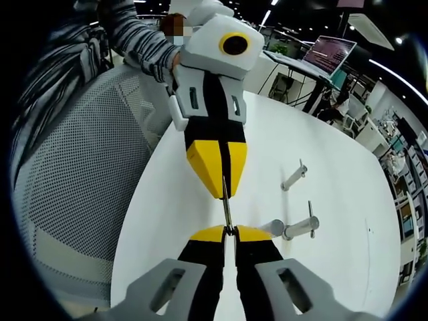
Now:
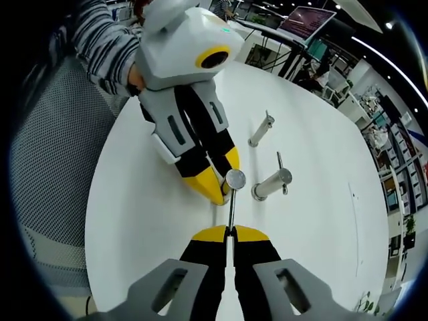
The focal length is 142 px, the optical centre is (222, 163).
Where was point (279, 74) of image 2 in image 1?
[304, 109]
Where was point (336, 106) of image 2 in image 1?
[356, 135]
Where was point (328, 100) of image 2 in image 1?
[348, 130]
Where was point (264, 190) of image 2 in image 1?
[294, 233]
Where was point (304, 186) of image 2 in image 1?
[326, 225]
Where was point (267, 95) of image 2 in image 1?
[296, 136]
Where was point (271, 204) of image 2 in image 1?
[297, 243]
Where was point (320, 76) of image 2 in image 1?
[341, 104]
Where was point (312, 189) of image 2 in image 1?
[332, 228]
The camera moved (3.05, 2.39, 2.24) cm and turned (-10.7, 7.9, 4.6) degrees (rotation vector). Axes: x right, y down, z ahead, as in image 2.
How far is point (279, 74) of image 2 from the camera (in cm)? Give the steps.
Match in image 1: (304, 109)
Lens distortion: too large to triangulate
Depth by eye: about 62.7 cm
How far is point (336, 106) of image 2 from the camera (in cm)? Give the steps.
Match in image 1: (356, 135)
Lens distortion: too large to triangulate
Depth by eye: about 234.3 cm
